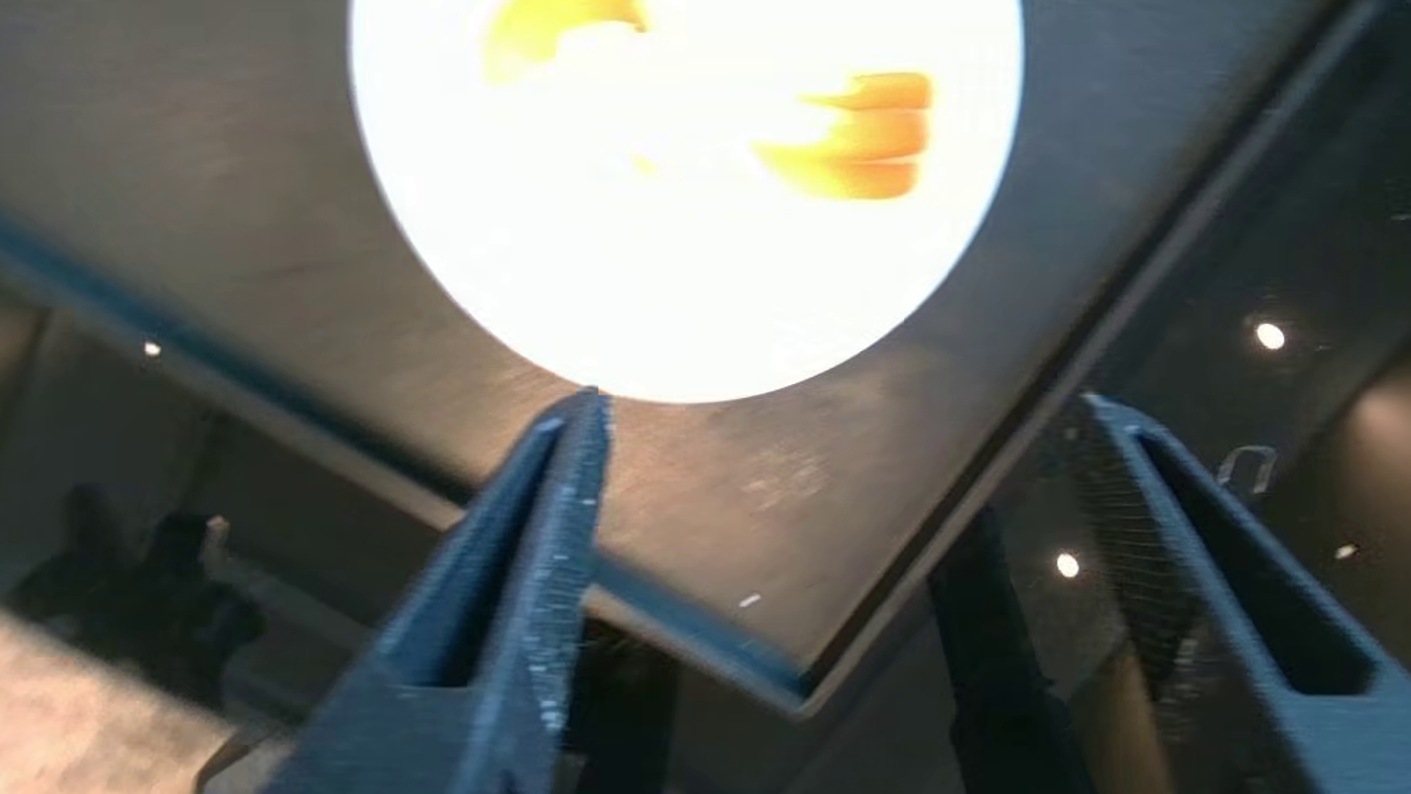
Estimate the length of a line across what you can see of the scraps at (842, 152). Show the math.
Actual size ≈ 2.2 cm
Opposite edges: (842, 90), (842, 198)
Size in pixels = 198 - 90 = 108 px
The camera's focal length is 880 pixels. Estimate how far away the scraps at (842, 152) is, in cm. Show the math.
Depth = focal length * actual size / size in pixels = 880 * 2.2 / 108 = 17.9 cm
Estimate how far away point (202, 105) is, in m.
0.211
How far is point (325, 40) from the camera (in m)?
0.204
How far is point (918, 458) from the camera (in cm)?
23.2
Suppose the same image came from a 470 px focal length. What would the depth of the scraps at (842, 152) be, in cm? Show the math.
Depth = focal length * actual size / size in pixels = 470 * 2.2 / 108 = 9.6 cm
